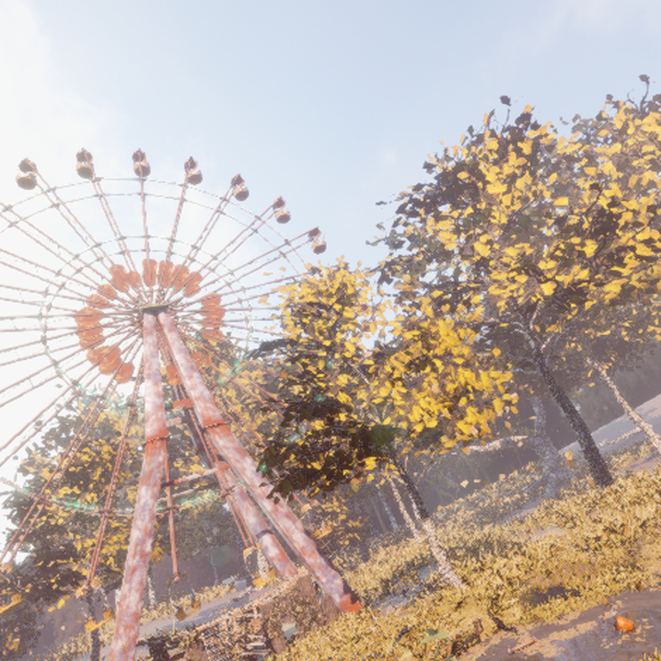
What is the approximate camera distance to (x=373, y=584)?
3786cm

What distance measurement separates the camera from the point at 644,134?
159 feet

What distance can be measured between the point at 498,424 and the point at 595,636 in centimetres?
6073

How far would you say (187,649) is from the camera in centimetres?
2672

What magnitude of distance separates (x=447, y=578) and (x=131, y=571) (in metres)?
18.1

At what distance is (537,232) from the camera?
5402 centimetres

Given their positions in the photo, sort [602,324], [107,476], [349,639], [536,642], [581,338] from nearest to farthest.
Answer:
1. [536,642]
2. [349,639]
3. [107,476]
4. [602,324]
5. [581,338]

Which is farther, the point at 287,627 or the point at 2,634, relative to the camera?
the point at 2,634

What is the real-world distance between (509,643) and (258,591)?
51.0 metres

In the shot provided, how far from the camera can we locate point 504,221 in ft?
129

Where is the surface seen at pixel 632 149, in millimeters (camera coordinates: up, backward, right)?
(20237, -53107, 33493)

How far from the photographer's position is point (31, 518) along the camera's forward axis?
40013 mm

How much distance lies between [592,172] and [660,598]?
75.8 ft

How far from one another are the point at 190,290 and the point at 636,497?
124 feet

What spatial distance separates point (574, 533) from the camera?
27.7 m

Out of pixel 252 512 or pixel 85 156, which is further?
pixel 85 156

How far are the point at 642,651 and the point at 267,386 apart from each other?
51727mm

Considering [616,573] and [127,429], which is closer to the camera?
[616,573]

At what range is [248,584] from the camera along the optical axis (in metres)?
61.4

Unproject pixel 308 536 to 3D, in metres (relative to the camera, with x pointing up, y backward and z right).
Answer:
(-14.01, -30.36, -1.62)

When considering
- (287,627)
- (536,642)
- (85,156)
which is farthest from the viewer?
(85,156)

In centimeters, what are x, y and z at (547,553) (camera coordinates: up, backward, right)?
(-1126, -2336, 1084)

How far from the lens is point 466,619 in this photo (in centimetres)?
1993
